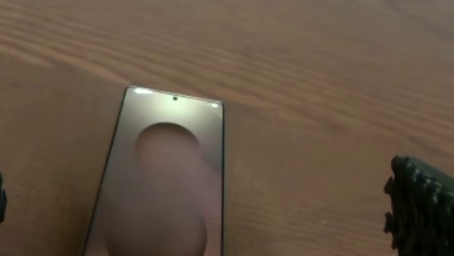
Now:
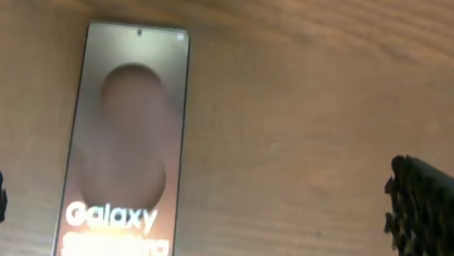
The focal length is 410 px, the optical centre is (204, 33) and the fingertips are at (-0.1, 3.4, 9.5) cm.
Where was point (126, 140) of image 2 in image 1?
[161, 193]
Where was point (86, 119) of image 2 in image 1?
[118, 169]
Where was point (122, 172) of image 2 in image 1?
[156, 227]
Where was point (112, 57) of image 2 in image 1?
[148, 115]
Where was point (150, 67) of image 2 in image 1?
[186, 127]
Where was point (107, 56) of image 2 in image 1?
[143, 113]
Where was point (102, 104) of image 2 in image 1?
[137, 155]
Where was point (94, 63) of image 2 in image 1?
[130, 118]
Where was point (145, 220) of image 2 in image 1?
out of view
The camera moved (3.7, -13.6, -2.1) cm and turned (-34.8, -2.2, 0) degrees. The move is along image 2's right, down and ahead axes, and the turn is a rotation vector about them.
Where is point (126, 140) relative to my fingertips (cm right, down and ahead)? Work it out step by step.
Same point in image 1: (161, 193)
Lens distortion: small
Corrected for the turn = (161, 193) rotated by (34.8, 2.2, 0) degrees = (179, -65)
Shift in y = -65 - 140 = -205 px
Pixels from centre = -65 - 33 = -98 px
Depth = (focal length * move down - pixels from centre * move ahead) / shift = (410 * (-13.6) - (-98) * (-2.1)) / (-205) = (-5576 - 205.8) / (-205) = -5781.8 / (-205) = 28.2 cm
Right of the camera = (x - centre x) * depth / focal length = (126 - 204) * 28.2 / 410 = -5.4 cm
Down from the camera = (y - centre y) * depth / focal length = (140 - 33) * 28.2 / 410 = 7.4 cm
Offset = (right, down, depth) - fingertips = (-5.4, 7.4, 28.2) - (-0.1, 3.4, 9.5) = (-5.3, 4.0, 18.7) cm
Between the fingers? no
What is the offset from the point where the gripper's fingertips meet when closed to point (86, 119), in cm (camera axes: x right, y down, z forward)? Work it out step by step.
Same point in image 1: (118, 169)
Lens distortion: small
Corrected for the turn = (118, 169) rotated by (34.8, 2.2, 0) degrees = (136, -88)
Shift in y = -88 - 119 = -207 px
Pixels from centre = -88 - 33 = -121 px
Depth = (focal length * move down - pixels from centre * move ahead) / shift = (410 * (-13.6) - (-121) * (-2.1)) / (-207) = (-5576 - 254.1) / (-207) = -5830.1 / (-207) = 28.2 cm
Right of the camera = (x - centre x) * depth / focal length = (86 - 204) * 28.2 / 410 = -8.1 cm
Down from the camera = (y - centre y) * depth / focal length = (119 - 33) * 28.2 / 410 = 5.9 cm
Offset = (right, down, depth) - fingertips = (-8.1, 5.9, 28.2) - (-0.1, 3.4, 9.5) = (-8.0, 2.5, 18.7) cm
Between the fingers? no
